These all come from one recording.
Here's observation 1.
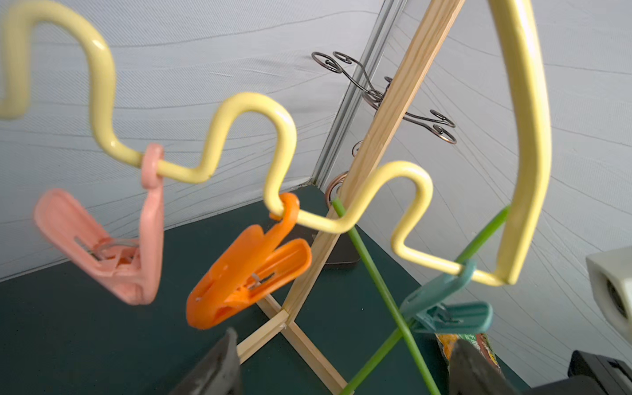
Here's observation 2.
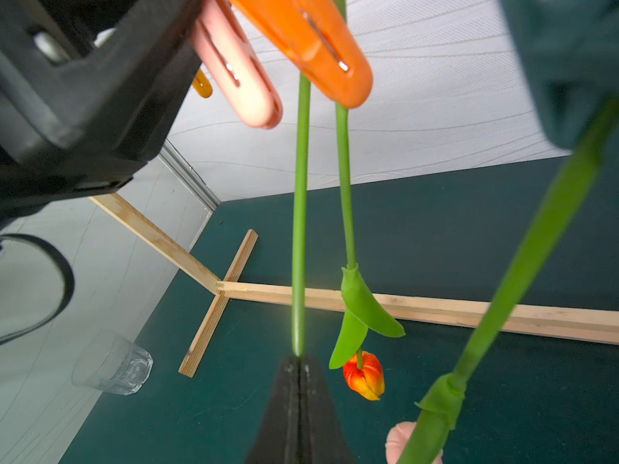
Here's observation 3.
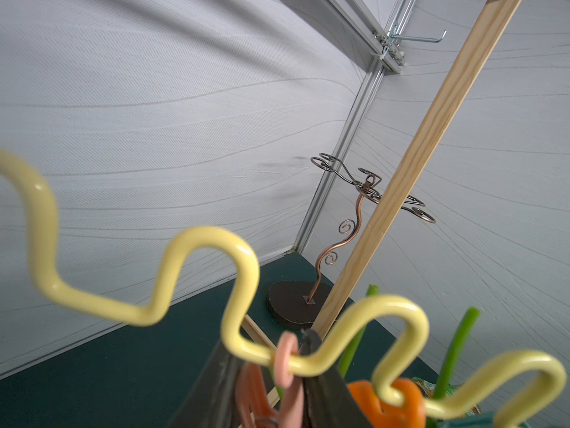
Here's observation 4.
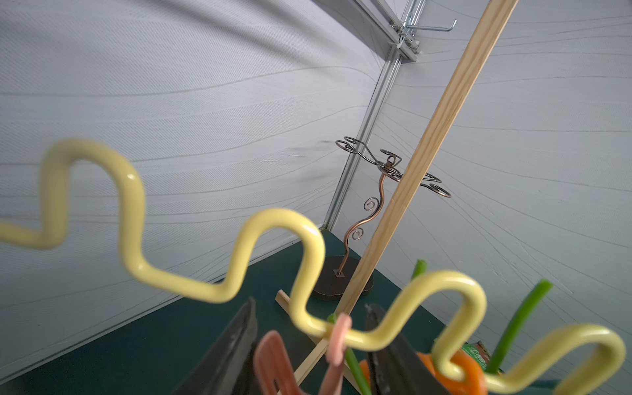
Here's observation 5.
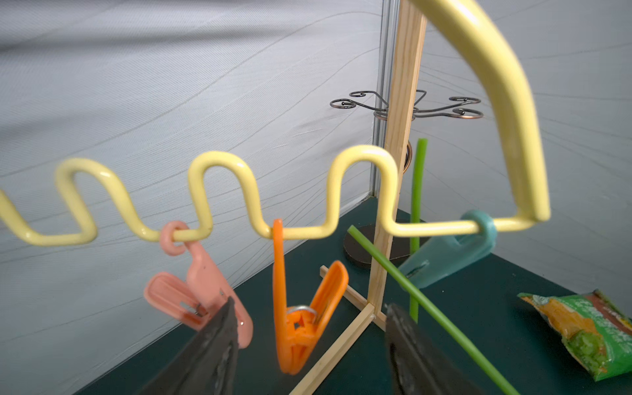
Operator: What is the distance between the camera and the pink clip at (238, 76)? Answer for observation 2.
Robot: 8.7 centimetres.
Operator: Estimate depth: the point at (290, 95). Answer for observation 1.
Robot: 57.5 centimetres.
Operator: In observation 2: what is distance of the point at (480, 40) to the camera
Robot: 34.5 centimetres.
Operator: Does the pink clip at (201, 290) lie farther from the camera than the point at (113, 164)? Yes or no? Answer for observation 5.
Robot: No.
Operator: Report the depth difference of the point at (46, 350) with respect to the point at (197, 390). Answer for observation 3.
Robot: 27.7 centimetres.
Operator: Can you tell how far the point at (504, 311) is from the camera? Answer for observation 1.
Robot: 59.8 centimetres.
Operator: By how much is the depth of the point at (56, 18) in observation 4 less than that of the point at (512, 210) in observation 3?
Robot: 32.4 centimetres.
